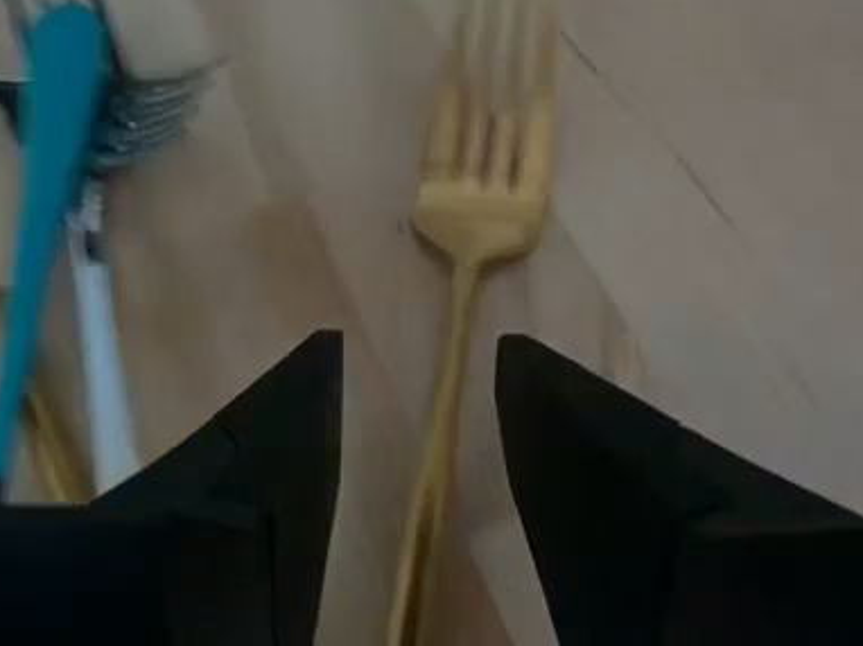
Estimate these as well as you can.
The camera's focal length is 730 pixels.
How far are the pincers' tips from the gold fork near <480, 208> (metres)? Digits only.
0.052
need to line the fingers up with the teal-blue handle, which way, left or right?
left
The teal-blue handle is how far from the camera (metres)? Digits only.
0.173
